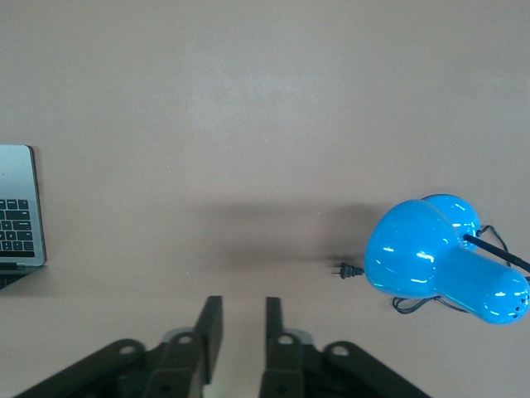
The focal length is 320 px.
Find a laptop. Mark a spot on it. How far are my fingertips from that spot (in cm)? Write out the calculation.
Where the fingertips would meet: pixel (245, 317), depth ≈ 16.4 cm
Laptop: pixel (22, 253), depth ≈ 55.6 cm
Ahead = object depth - fingertip depth = 55.6 - 16.4 = 39.2 cm
Right of the fingertips ≈ -41.7 cm
Down from the fingertips ≈ 3.3 cm
Distance = √(ahead² + right² + down²) = √(39.2² + (-41.7)² + 3.3²) = 57.3 cm
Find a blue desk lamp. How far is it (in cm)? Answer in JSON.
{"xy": [420, 256], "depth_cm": 32.0}
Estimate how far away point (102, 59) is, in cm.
50.6
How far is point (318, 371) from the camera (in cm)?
10.8
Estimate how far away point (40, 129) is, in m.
0.526
